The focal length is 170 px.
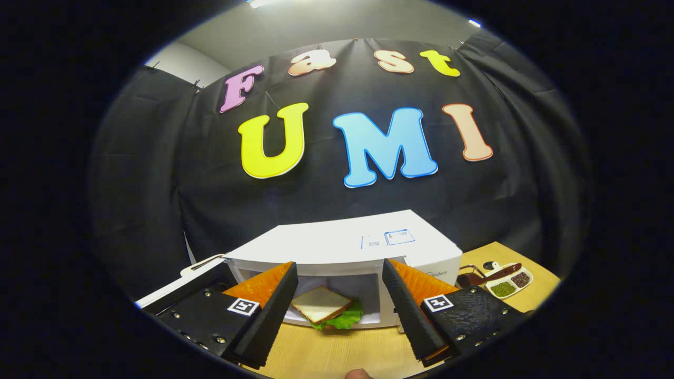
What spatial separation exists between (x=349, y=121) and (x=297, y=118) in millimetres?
199

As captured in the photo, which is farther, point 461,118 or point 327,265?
point 461,118

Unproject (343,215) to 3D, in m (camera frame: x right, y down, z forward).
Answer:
(0.016, 0.088, 0.566)

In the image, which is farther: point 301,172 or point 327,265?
point 301,172

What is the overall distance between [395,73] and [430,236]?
29.76 inches

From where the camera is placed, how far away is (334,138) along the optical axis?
0.570 metres

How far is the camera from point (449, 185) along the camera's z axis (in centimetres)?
52.2

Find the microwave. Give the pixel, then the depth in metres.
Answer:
(337, 243), 0.288 metres

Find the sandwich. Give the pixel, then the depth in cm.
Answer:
(327,306), 26.4 cm

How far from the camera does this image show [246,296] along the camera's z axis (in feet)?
0.258

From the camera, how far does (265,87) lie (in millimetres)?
594

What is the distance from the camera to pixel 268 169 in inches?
22.73

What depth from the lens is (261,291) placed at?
0.288 ft

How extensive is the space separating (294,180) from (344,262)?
437 millimetres

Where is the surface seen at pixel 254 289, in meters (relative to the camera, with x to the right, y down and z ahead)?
(-0.059, 0.077, 0.089)

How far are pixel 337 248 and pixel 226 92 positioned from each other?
1017mm

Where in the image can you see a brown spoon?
[499, 273]

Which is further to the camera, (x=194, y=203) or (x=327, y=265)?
(x=194, y=203)

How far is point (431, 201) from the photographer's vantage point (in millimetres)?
532

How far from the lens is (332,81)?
1.868ft
